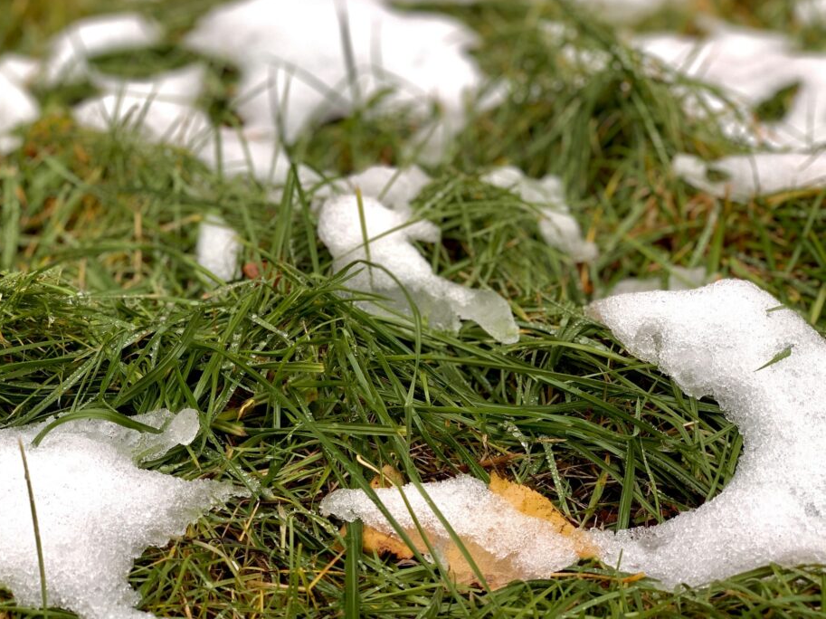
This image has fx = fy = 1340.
From the viewpoint of this photo, the spot at 503,357 is 451 mm away.
The segment joining the dry brown leaf at pixel 478,552 and the spot at 412,185 has a length of 165 mm.
The range from the camera to the dry brown leaf at pixel 478,552 is 415 mm.
From the viewpoint of this photo, the spot at 707,330 is 443 mm away.
The photo places the spot at 351,498 at a depth of 424 mm.
From the lens, the spot at 412,185 is about 525 mm away.
As the crow flies, the spot at 351,498 to the spot at 707,330 is 130 mm.
